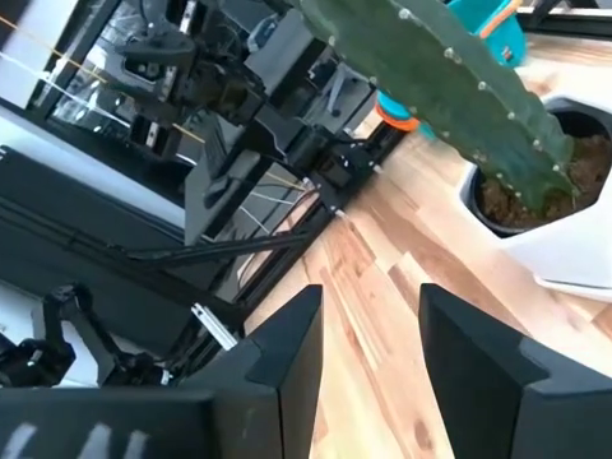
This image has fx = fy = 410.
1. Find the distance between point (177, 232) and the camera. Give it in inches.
136.2 in
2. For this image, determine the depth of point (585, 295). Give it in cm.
35.5 cm
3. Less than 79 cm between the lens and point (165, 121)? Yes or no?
yes
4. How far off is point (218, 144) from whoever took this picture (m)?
1.437 m
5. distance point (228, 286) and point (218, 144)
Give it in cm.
66.6 cm
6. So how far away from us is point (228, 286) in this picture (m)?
0.932 m
